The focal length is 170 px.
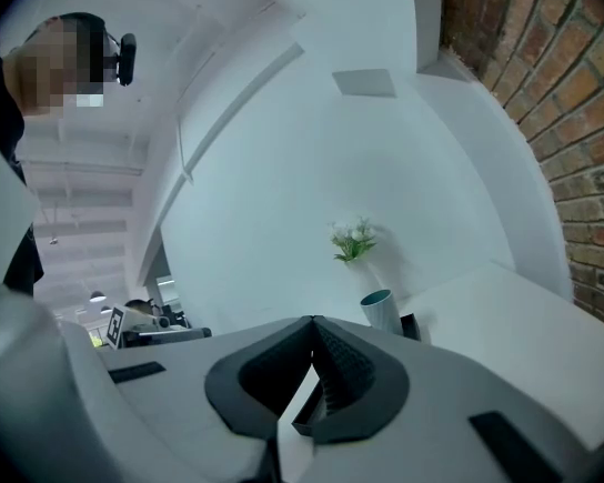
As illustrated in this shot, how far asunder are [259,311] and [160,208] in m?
1.593

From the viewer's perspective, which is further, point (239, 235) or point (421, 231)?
point (239, 235)

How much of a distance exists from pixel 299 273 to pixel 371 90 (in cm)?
82.6

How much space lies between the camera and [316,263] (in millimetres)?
709

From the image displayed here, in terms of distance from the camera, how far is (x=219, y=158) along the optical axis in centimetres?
99.0

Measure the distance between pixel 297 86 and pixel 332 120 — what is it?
12.86 inches

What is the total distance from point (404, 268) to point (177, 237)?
1799 mm

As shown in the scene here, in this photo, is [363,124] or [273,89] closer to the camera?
[363,124]

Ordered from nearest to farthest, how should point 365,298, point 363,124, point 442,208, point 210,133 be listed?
point 365,298, point 442,208, point 363,124, point 210,133

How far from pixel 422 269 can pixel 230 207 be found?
1012 millimetres

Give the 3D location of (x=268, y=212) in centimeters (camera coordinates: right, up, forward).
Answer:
(-16.8, 14.1, 81.3)

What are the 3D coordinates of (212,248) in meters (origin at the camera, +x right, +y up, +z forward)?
(-0.617, -0.051, 1.101)

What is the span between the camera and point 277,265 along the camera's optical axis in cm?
82.1

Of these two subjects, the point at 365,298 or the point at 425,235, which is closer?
the point at 365,298

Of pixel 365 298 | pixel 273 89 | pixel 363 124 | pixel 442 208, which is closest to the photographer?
pixel 365 298

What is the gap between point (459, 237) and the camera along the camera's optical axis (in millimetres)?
427

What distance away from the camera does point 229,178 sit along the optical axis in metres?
0.947

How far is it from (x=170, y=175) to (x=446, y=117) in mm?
1977

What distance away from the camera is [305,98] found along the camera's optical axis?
0.645 meters

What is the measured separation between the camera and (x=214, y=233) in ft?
3.504

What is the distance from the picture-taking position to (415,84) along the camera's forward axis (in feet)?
1.024

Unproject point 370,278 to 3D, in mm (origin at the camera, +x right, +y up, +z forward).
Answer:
(214, -118, 501)

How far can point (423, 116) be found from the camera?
1.363 ft
